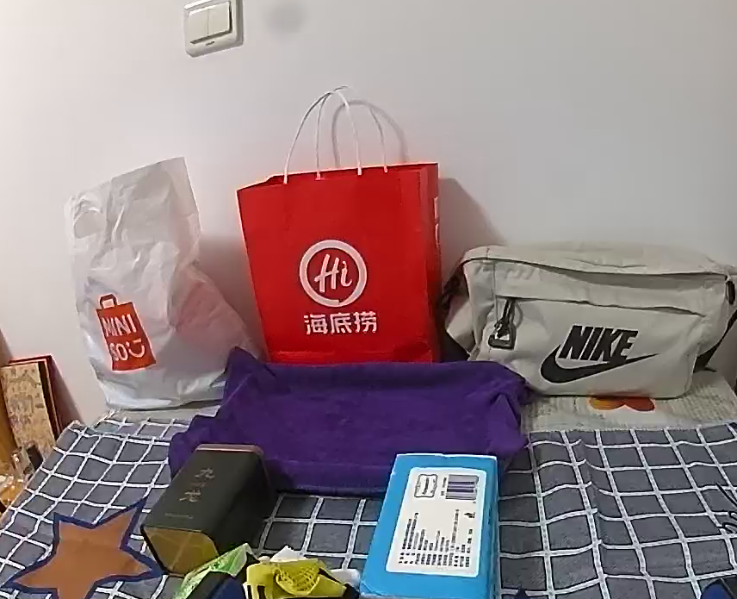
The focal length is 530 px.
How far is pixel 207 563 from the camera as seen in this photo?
0.393 meters

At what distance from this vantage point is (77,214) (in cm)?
60.7

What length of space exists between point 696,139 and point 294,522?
27.38 inches

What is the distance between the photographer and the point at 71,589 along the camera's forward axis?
0.397 metres

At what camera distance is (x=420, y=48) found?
25.87 inches

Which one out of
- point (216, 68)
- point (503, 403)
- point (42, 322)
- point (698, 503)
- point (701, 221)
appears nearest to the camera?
point (698, 503)

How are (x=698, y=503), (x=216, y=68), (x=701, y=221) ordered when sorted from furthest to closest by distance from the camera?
1. (x=216, y=68)
2. (x=701, y=221)
3. (x=698, y=503)

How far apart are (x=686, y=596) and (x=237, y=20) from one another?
85.8 cm

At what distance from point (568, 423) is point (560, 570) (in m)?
0.228

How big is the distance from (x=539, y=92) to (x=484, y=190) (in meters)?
0.157

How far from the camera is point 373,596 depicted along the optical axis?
311 mm

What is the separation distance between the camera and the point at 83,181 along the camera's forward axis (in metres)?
0.808

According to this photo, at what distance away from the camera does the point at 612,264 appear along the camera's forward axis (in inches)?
23.27

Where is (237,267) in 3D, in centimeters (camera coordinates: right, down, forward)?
(-20.3, -5.5, 80.6)

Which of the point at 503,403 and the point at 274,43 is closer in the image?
the point at 503,403

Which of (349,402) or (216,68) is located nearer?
(349,402)

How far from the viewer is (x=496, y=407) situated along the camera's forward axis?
1.839ft

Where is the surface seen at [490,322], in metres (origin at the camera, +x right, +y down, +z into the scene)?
(0.148, 0.027, 0.637)

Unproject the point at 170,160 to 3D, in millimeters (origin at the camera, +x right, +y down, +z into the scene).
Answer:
(-244, -178, 607)

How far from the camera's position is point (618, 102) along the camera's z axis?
2.050 ft

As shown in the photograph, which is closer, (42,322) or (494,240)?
(494,240)

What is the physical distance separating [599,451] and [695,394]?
0.681ft

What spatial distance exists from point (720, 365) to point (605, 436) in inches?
13.55
